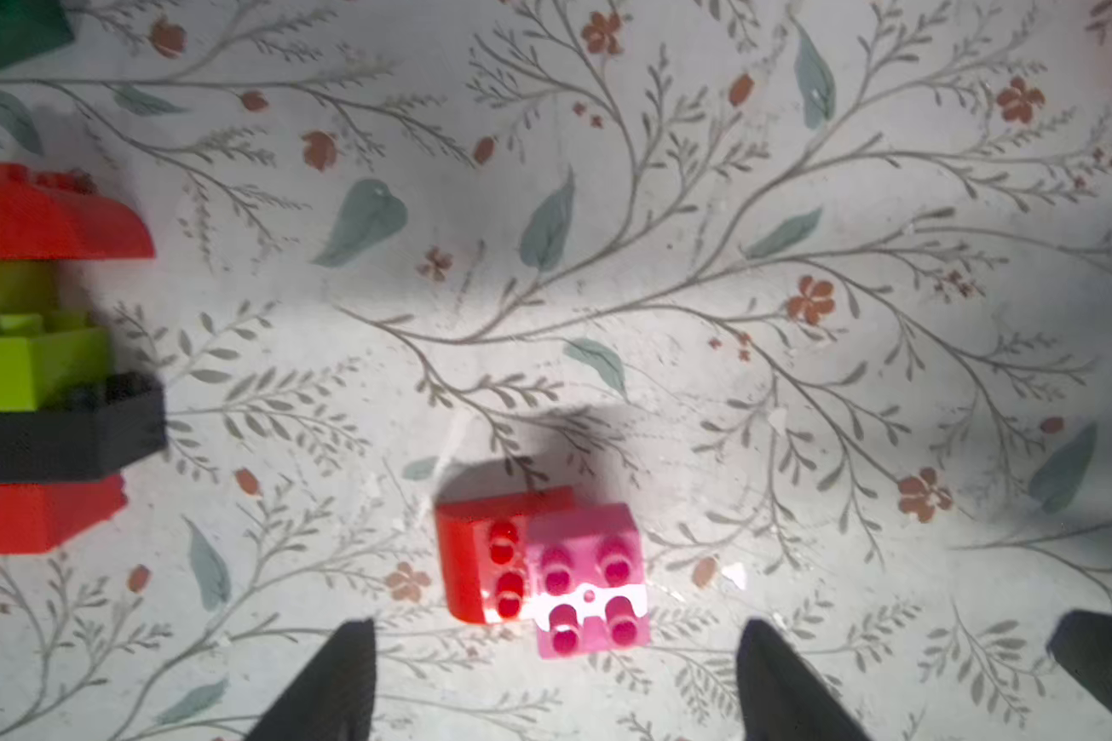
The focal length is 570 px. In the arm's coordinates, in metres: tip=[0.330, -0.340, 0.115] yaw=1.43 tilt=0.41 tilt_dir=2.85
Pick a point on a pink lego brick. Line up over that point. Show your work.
Pink lego brick: pixel (586, 568)
Spot straight below the gripper: (529, 463)
Offset right in the image ≈ 0.014 m
Offset up in the image ≈ -0.016 m
Image right, in the arm's axes = (cos(yaw), sin(yaw)) = (cos(1.43), sin(1.43)) = (0.140, 0.990)
Image up, in the arm's axes = (-sin(yaw), cos(yaw)) = (-0.990, 0.140)
Move = offset right × image right + offset up × image up = 0.014 × (0.140, 0.990) + (-0.016) × (-0.990, 0.140) = (0.018, 0.012) m
New position = tip + move = (0.330, -0.340) + (0.018, 0.012) = (0.348, -0.328) m
Distance to move = √(0.018² + 0.012²) = 0.022 m
Lined up to begin with (within 0.02 m)? 0.022 ≥ 0.02, so no
